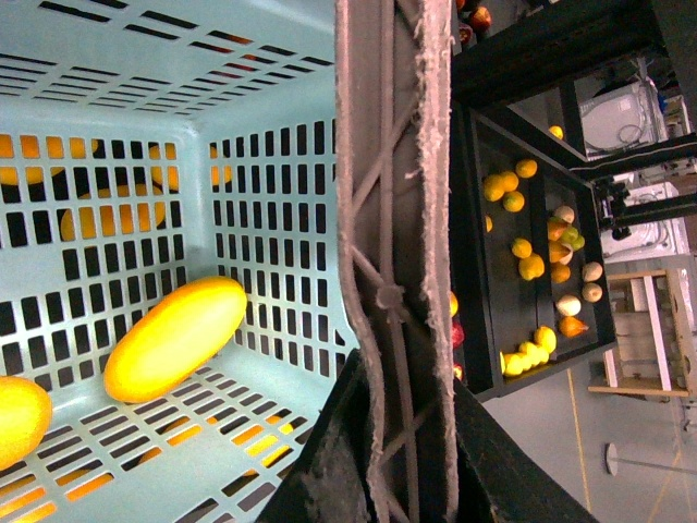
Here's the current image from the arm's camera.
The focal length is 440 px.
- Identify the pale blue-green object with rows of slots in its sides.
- It is a plastic crate or basket with slotted sides.
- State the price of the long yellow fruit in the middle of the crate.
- Can't tell from the photo
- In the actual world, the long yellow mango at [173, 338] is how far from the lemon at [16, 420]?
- about 9.5 cm
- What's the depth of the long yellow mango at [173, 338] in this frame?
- about 30.1 cm
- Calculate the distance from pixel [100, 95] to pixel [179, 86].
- about 4.8 cm
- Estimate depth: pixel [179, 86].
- about 25.5 cm
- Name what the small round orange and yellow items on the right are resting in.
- A dark tray or bin
